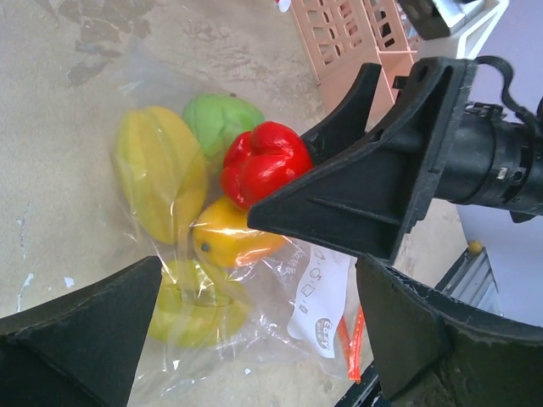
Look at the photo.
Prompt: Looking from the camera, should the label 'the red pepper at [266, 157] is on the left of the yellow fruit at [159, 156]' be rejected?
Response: yes

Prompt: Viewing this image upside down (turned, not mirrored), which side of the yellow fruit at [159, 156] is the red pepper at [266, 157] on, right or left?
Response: left

